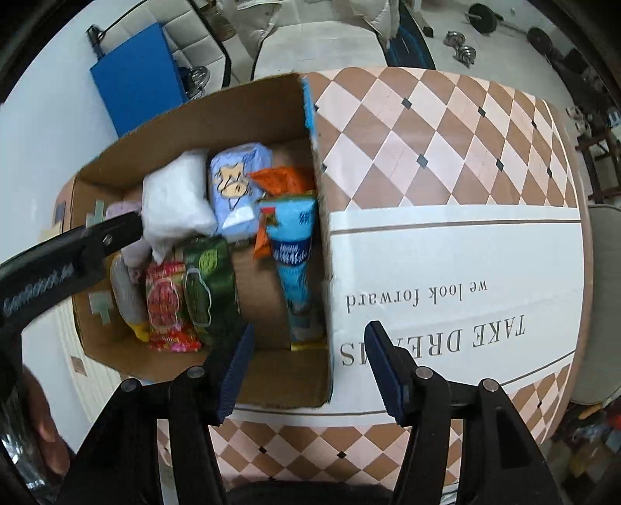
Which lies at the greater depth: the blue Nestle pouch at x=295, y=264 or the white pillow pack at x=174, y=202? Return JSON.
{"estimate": "white pillow pack"}

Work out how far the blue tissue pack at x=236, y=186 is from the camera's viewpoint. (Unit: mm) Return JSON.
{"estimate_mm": 248}

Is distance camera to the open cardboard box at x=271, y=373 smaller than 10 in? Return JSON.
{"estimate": true}

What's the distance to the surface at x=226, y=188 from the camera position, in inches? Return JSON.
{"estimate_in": 10}

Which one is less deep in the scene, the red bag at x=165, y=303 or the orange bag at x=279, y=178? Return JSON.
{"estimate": "orange bag"}

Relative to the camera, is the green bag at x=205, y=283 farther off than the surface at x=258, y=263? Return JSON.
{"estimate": false}

